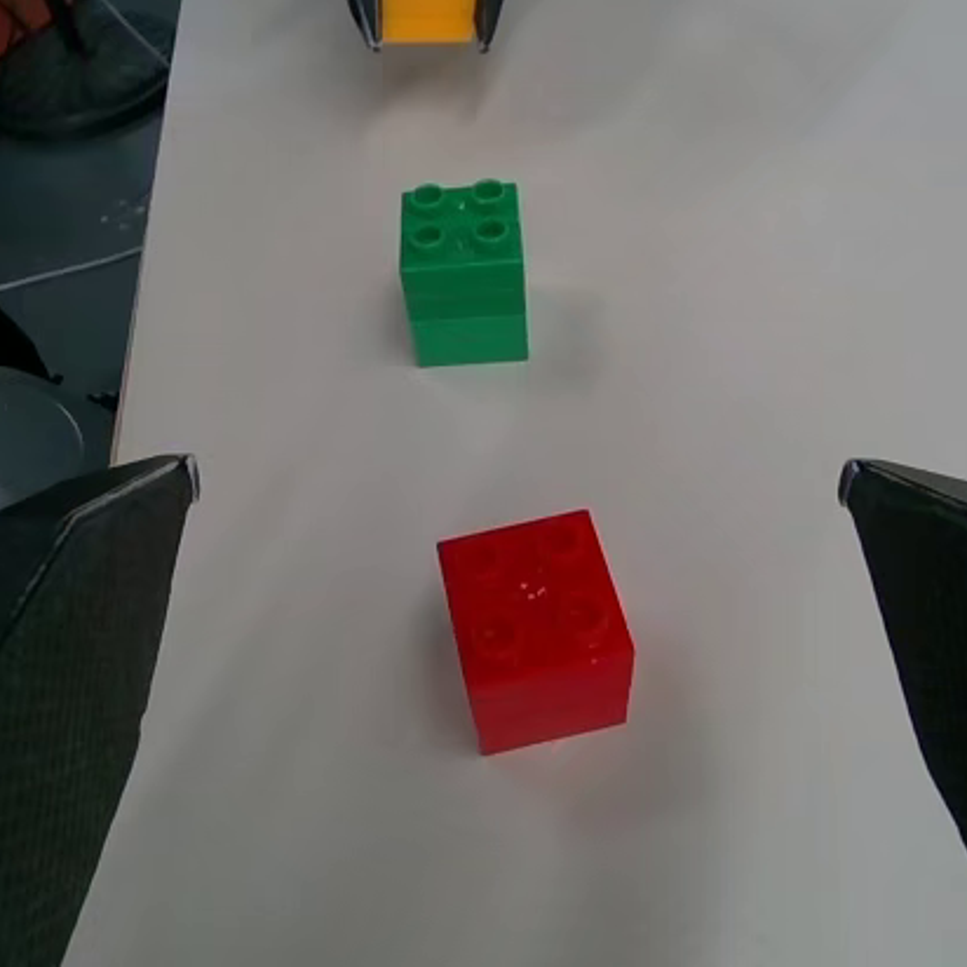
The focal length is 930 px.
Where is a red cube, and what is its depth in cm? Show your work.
Position in the image: (536, 627)
Endpoints: (458, 649), (623, 612)
Size in the image = sqrt((623 - 458)^2 + (649 - 612)^2) = 169 px
Real size ≈ 2.8 cm
Depth = focal length * real size / size in the image = 930 * 2.8 / 169 = 15.4 cm
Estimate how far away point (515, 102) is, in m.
0.317
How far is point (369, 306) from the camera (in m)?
0.264
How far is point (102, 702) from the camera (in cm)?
7.6
